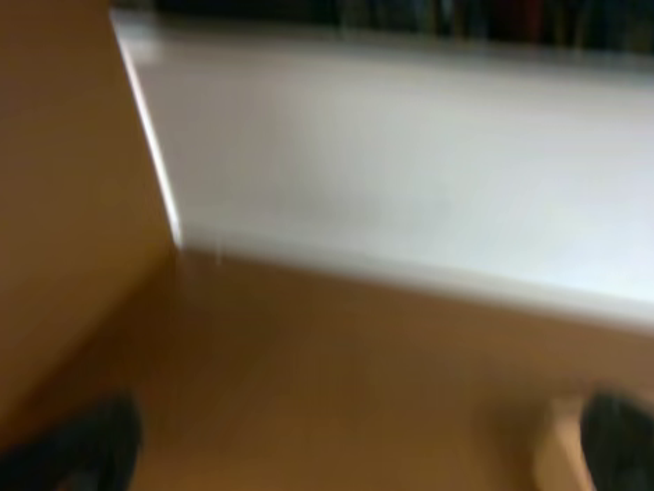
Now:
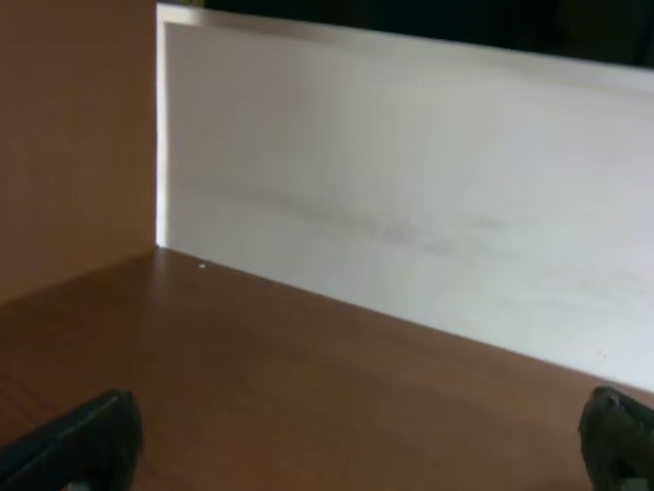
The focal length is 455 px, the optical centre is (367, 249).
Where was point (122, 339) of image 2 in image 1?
[183, 348]
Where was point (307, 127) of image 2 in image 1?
[282, 141]
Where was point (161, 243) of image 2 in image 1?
[178, 236]
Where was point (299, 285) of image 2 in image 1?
[300, 259]
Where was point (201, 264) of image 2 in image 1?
[217, 259]
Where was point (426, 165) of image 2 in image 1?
[388, 167]
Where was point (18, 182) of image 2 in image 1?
[67, 246]
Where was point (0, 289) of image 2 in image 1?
[81, 324]
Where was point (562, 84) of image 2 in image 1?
[493, 99]
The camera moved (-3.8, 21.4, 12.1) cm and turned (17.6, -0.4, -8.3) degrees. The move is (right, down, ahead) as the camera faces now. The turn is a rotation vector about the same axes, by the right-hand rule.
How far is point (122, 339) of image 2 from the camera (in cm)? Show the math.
Same point in image 1: (183, 348)
Lens distortion: small
Corrected for the turn = (183, 348) rotated by (-17.6, 0.4, 8.3) degrees = (141, 477)
Disparity in y = 477 - 339 = 138 px
Pixels from centre = 477 - 249 = 228 px
Depth = (focal length · move down - pixels from centre · move ahead) / disparity = (455 · 21.4 - 228 · 12.1) / 138 = (9737 - 2758.8) / 138 = 6978.2 / 138 = 50.6 cm
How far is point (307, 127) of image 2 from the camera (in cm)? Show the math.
Same point in image 1: (282, 141)
Lens distortion: small
Corrected for the turn = (282, 141) rotated by (-17.6, 0.4, 8.3) degrees = (294, 272)
Disparity in y = 272 - 127 = 145 px
Pixels from centre = 272 - 249 = 23 px
Depth = (focal length · move down - pixels from centre · move ahead) / disparity = (455 · 21.4 - 23 · 12.1) / 145 = (9737 - 278.3) / 145 = 9458.7 / 145 = 65.2 cm
